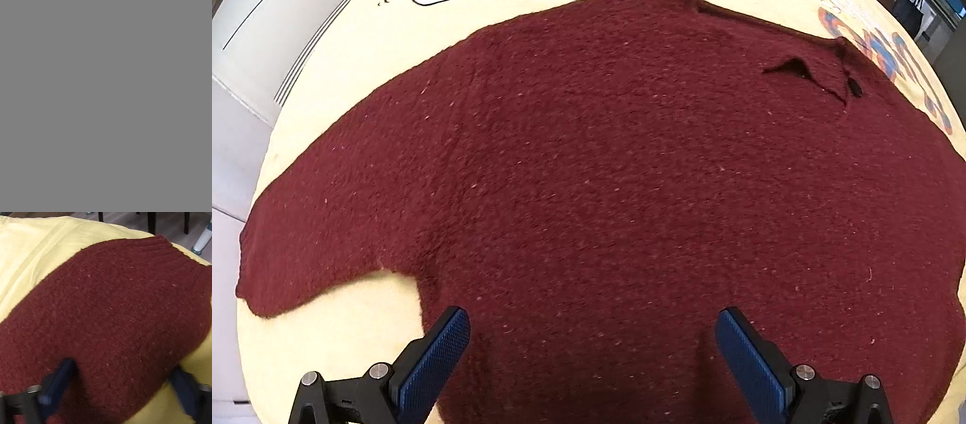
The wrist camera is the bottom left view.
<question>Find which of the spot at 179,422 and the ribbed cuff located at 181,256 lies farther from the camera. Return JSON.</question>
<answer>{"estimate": "ribbed cuff located at 181,256"}</answer>
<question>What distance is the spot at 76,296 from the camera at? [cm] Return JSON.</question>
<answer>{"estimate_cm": 12.7}</answer>
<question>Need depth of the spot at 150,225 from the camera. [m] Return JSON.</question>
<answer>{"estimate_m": 0.559}</answer>
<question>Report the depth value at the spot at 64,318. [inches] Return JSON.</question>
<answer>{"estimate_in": 4.7}</answer>
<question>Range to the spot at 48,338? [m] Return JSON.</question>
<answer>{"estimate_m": 0.116}</answer>
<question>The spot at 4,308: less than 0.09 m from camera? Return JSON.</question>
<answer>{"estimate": false}</answer>
